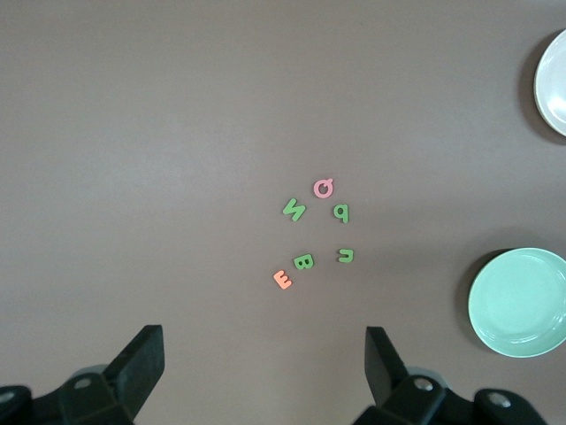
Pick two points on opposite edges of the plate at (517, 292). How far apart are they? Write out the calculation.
True size ~ 19.5 cm
Opposite edges: (517, 249), (517, 357)
Size in pixels = 357 - 249 = 108 px
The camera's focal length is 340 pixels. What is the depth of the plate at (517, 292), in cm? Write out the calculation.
Depth = focal length * true size / size in pixels = 340 * 19.5 / 108 = 61.4 cm
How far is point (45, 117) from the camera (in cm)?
60.2
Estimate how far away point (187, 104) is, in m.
0.598
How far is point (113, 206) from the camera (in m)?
0.615
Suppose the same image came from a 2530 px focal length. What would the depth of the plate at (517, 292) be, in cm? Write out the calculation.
Depth = focal length * true size / size in pixels = 2530 * 19.5 / 108 = 456.8 cm
